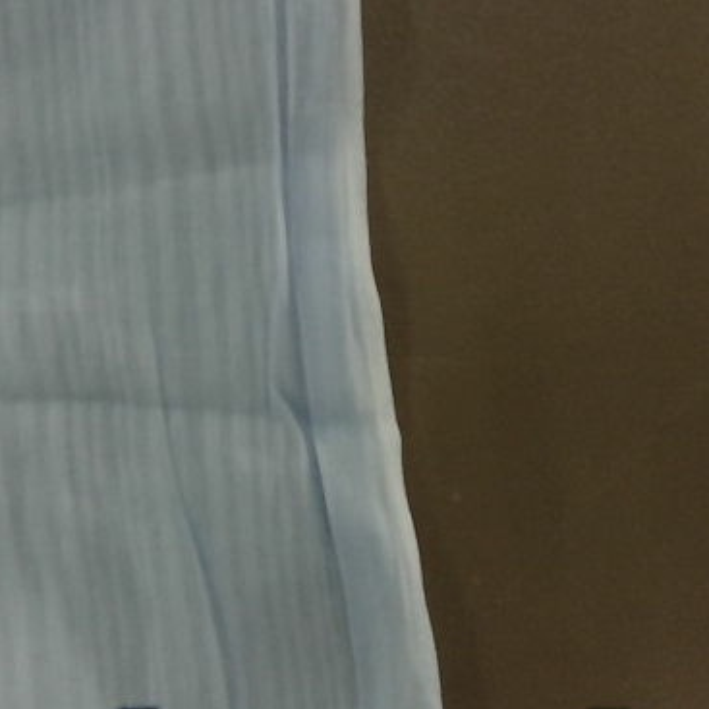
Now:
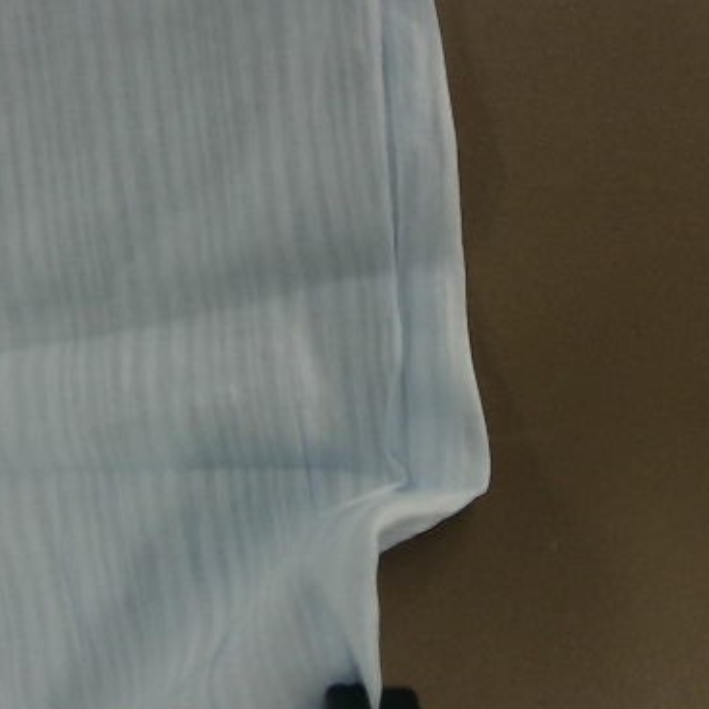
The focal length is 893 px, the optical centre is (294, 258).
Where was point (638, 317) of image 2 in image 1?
[571, 225]
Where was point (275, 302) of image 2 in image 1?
[132, 189]
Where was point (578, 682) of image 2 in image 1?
[484, 671]
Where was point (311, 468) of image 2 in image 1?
[169, 404]
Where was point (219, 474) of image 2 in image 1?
[53, 407]
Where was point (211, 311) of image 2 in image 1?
[51, 197]
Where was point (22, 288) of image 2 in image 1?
out of view
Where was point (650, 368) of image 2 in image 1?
[583, 286]
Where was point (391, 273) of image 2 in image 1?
[275, 159]
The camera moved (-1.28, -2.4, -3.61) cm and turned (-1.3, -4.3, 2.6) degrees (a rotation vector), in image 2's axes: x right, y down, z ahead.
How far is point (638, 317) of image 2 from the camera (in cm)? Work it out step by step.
In image 1: (571, 225)
Lens distortion: small
Corrected for the turn = (571, 225) rotated by (1.3, 4.3, -2.6) degrees = (644, 189)
Disparity in y = 189 - 317 = -128 px
Pixels from centre = 189 - 258 = -69 px
Depth = (focal length * move down - pixels from centre * move ahead) / disparity = (893 * (-2.4) - (-69) * (-3.61)) / (-128) = (-2143.2 - 249.09) / (-128) = -2392.29 / (-128) = 18.7 cm
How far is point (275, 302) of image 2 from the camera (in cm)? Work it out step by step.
In image 1: (132, 189)
Lens distortion: small
Corrected for the turn = (132, 189) rotated by (1.3, 4.3, -2.6) degrees = (197, 175)
Disparity in y = 175 - 302 = -127 px
Pixels from centre = 175 - 258 = -83 px
Depth = (focal length * move down - pixels from centre * move ahead) / disparity = (893 * (-2.4) - (-83) * (-3.61)) / (-127) = (-2143.2 - 299.63) / (-127) = -2442.83 / (-127) = 19.2 cm
